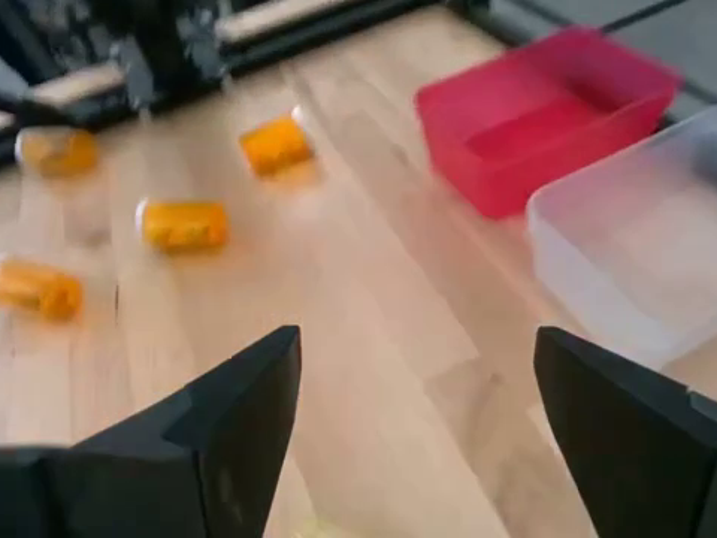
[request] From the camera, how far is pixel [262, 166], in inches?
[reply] 19.4 inches
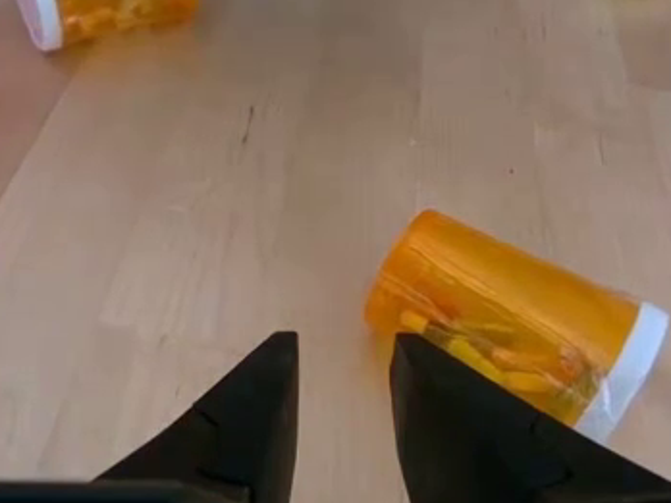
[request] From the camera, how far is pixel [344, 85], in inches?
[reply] 9.9 inches
